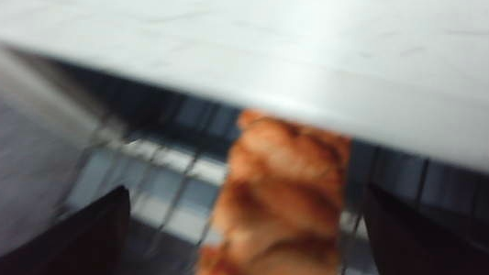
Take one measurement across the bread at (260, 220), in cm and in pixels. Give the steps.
Actual size ≈ 5.1 cm
Edges: (214, 207), (336, 242)
Apparent size = √((336 - 214)² + (242 - 207)²) = 127 px
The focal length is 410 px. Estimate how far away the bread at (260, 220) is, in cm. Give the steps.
Distance from the camera = focal length × actual size / apparent size = 410 × 5.1 / 127 = 16.5 cm
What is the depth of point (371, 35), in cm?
9.1
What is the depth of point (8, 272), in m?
0.077
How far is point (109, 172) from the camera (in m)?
0.323
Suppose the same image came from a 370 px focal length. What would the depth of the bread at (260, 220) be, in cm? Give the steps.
Distance from the camera = focal length × actual size / apparent size = 370 × 5.1 / 127 = 14.9 cm
